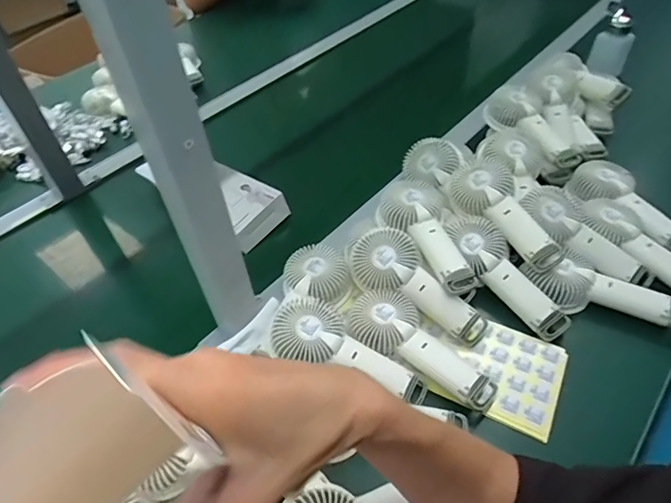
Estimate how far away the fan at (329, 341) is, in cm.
52.8
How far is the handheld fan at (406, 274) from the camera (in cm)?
57.9
